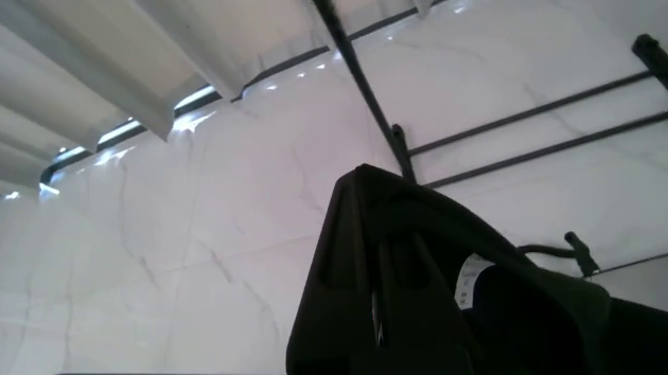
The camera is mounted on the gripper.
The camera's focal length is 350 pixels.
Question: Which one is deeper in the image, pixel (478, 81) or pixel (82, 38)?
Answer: pixel (82, 38)

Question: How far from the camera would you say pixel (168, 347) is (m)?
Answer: 1.12 metres

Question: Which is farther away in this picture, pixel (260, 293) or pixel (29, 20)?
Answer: pixel (29, 20)

